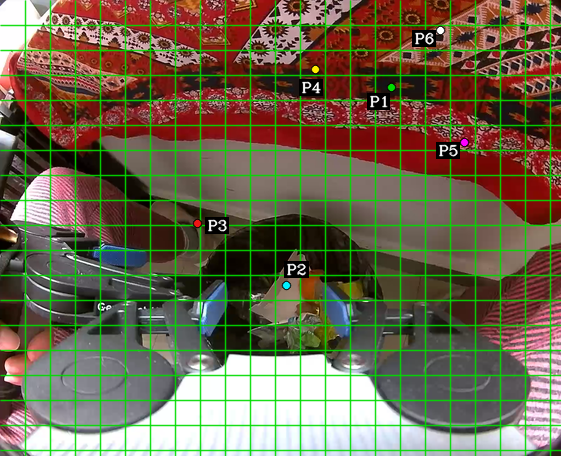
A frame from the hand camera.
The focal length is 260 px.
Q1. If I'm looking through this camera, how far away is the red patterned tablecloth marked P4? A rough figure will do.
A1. The red patterned tablecloth marked P4 sits 16 centimeters from the camera.

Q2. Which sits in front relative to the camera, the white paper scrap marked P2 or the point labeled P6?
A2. Of the white paper scrap marked P2 and the point labeled P6, the shallower in depth is the point labeled P6.

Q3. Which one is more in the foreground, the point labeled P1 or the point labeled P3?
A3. Out of the point labeled P1 and the point labeled P3, closest to the camera is the point labeled P1.

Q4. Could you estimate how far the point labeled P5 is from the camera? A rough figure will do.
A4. The z-distance from the camera to the point labeled P5 is 16 centimeters.

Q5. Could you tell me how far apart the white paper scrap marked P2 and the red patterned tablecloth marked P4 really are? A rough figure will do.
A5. The red patterned tablecloth marked P4 lies at a distance from the white paper scrap marked P2 of about 40 centimeters.

